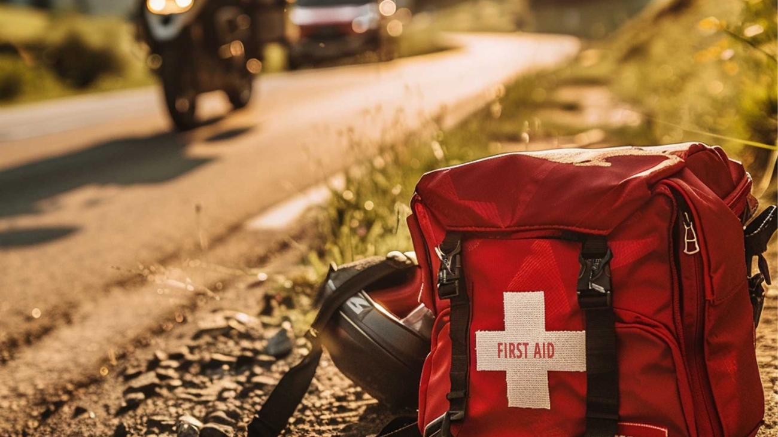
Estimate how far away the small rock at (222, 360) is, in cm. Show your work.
Opposite edges: (209, 358), (236, 363)
Physical size: about 8.3 cm
Size in the image = sqrt((236 - 209)^2 + (363 - 358)^2) = 27 px
Focal length: about 900 px
Depth = focal length * physical size / size in the image = 900 * 8.3 / 27 = 276.7 cm
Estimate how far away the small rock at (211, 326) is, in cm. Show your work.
Opposite edges: (192, 336), (228, 324)
Physical size: about 12.9 cm
Size in the image = sqrt((228 - 192)^2 + (336 - 324)^2) = 38 px
Depth = focal length * physical size / size in the image = 900 * 12.9 / 38 = 305.5 cm
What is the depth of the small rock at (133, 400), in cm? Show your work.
Opposite edges: (124, 399), (145, 399)
Physical size: about 6.2 cm
Size in the image = 145 - 124 = 21 px
Depth = focal length * physical size / size in the image = 900 * 6.2 / 21 = 265.7 cm
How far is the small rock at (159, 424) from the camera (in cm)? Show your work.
Opposite edges: (145, 423), (176, 423)
Physical size: about 8.0 cm
Size in the image = 176 - 145 = 31 px
Depth = focal length * physical size / size in the image = 900 * 8.0 / 31 = 232.3 cm
